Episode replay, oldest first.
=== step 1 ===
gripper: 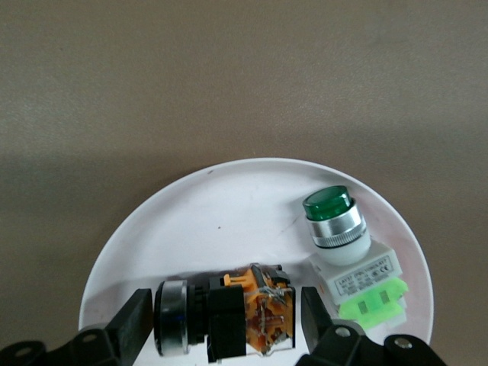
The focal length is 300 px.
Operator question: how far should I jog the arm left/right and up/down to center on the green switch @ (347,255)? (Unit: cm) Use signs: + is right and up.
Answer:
5.9, 3.1
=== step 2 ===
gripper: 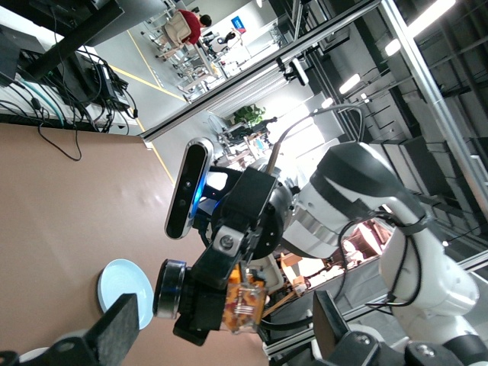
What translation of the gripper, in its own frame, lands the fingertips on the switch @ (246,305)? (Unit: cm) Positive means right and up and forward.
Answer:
1.0, -6.6, 11.9
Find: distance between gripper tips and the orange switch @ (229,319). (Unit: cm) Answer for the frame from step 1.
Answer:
2.7
